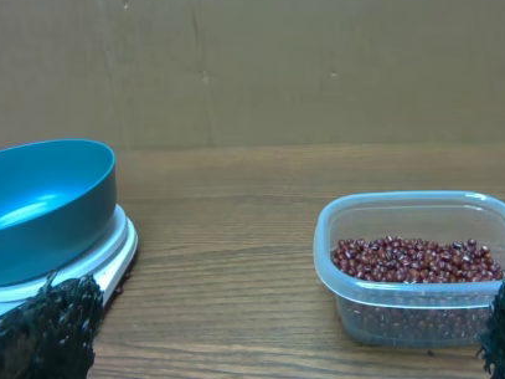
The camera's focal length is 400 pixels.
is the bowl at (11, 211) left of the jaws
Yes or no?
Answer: Yes
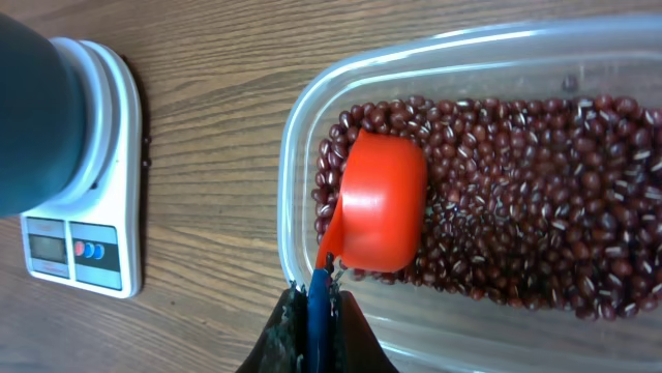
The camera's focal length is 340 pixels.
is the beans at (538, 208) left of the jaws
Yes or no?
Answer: No
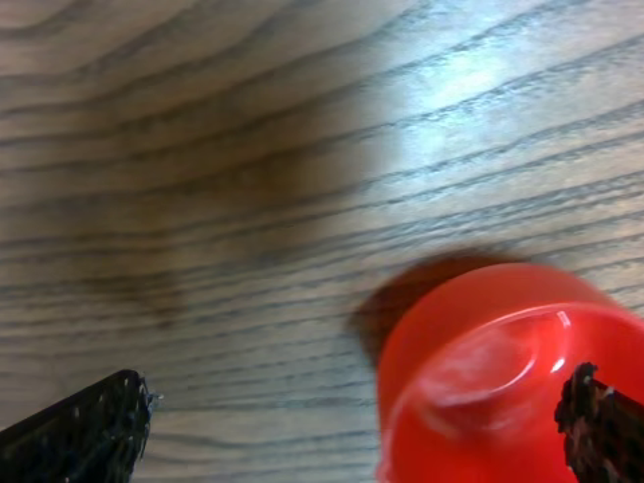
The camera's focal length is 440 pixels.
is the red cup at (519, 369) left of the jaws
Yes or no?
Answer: No
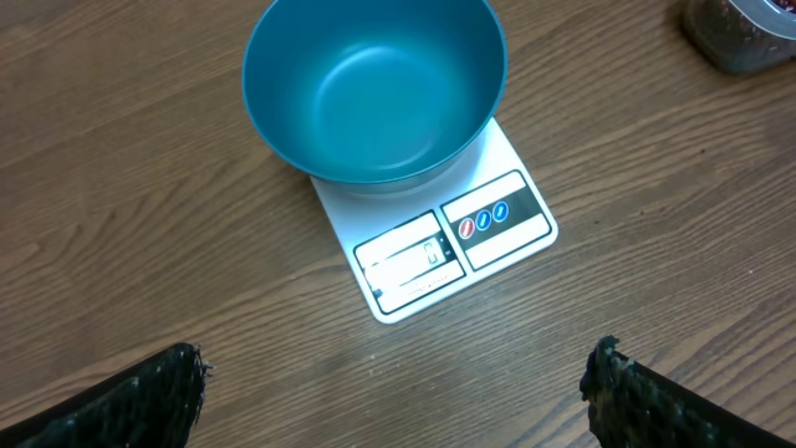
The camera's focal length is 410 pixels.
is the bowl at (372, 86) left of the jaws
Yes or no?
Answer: Yes
